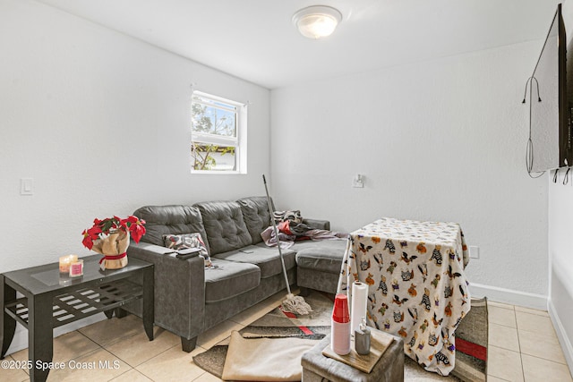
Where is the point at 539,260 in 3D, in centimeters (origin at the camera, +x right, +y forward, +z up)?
(228, 277, -63)

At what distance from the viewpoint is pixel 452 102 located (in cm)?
309

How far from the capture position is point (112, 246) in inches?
80.0

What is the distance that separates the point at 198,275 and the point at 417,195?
94.5 inches

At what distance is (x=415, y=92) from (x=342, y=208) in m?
1.52

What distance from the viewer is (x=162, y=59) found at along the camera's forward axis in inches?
116

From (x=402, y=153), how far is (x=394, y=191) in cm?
42

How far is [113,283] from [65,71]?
1.63m

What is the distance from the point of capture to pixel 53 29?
2.23 meters

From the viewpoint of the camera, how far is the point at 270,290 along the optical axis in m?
2.75

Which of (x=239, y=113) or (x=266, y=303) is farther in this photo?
(x=239, y=113)

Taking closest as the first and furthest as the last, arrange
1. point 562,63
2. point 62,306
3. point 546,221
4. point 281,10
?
point 562,63, point 62,306, point 281,10, point 546,221

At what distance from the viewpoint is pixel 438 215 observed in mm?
3174

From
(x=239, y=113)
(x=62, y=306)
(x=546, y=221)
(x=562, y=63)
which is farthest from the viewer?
(x=239, y=113)

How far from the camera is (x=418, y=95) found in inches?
128

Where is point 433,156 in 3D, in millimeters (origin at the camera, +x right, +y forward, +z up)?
(1530, 3195, 363)

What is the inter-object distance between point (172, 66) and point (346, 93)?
197cm

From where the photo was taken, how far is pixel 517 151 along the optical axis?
2.81 metres

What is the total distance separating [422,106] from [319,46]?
126 centimetres

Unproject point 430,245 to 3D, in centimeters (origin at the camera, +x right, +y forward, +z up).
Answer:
(86, 184, -33)

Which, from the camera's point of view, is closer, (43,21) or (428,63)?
(43,21)

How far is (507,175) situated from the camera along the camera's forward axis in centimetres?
286
